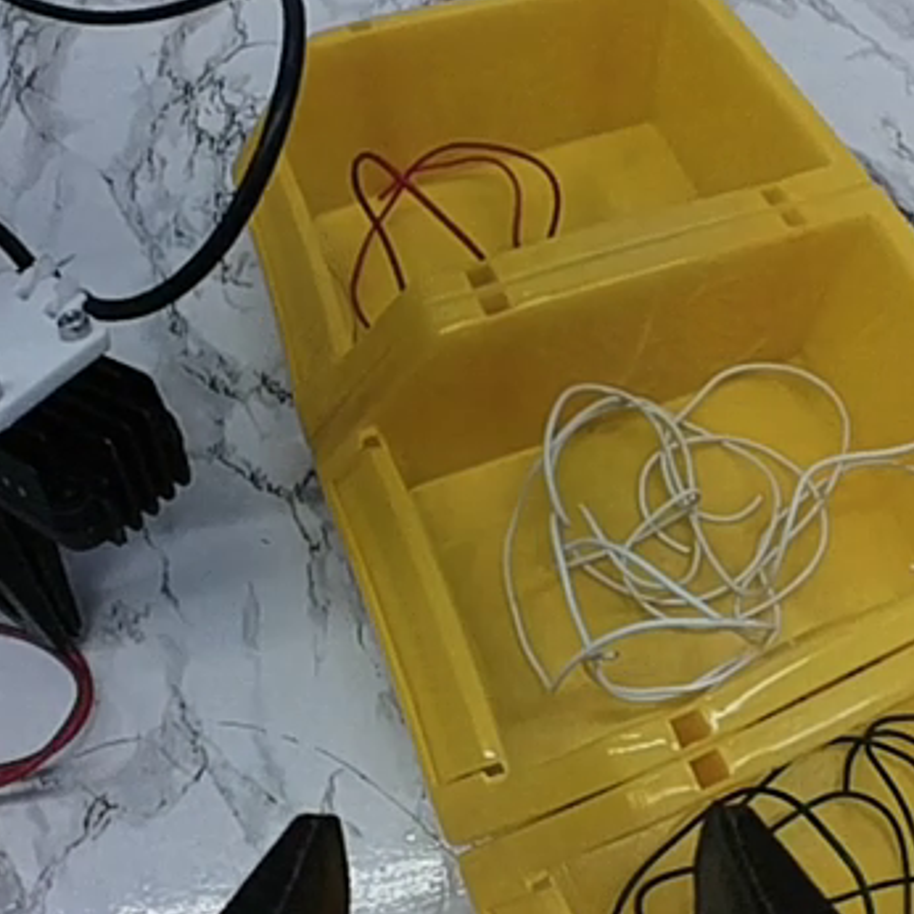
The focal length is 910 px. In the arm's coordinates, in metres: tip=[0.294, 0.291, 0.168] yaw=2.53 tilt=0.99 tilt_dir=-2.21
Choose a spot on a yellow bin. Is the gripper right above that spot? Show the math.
Yellow bin: at (822, 283)
Where the gripper would land: (502, 871)
Offset right in the picture ~ 0.099 m
Offset up in the picture ~ 0.162 m
Picture right, in the arm's axes = (cos(yaw), sin(yaw)) = (cos(2.53), sin(2.53)) = (-0.819, 0.574)
Picture up, in the arm's axes = (-sin(yaw), cos(yaw)) = (-0.574, -0.819)
Move = offset right * picture right + offset up * picture up = 0.099 * (-0.819, 0.574) + 0.162 * (-0.574, -0.819) = (-0.174, -0.076) m
Target = tip + move = (0.294, 0.291) + (-0.174, -0.076) = (0.120, 0.215) m
Length of the move = sqrt((-0.174)**2 + (-0.076)**2) = 0.190 m
Lined up (within 0.02 m)? 0.190 >= 0.02, so no
